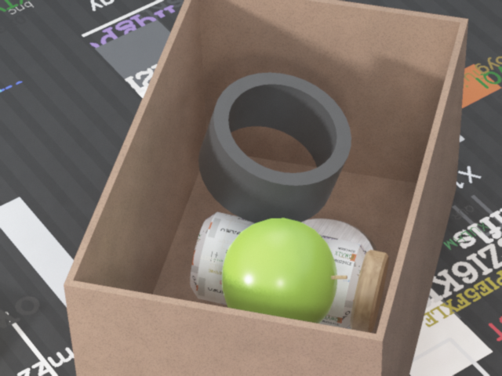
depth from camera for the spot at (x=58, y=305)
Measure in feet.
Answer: Approximately 4.6 feet.
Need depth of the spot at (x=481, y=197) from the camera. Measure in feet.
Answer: Approximately 4.8 feet.
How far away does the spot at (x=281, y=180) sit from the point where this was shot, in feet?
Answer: Approximately 4.2 feet.
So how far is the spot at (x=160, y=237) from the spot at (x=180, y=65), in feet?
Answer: Approximately 0.4 feet.
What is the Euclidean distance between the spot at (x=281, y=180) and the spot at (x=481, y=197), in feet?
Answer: Approximately 0.8 feet.
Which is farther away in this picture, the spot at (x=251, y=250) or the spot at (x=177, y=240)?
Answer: The spot at (x=177, y=240).
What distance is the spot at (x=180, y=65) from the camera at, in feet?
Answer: Approximately 4.5 feet.
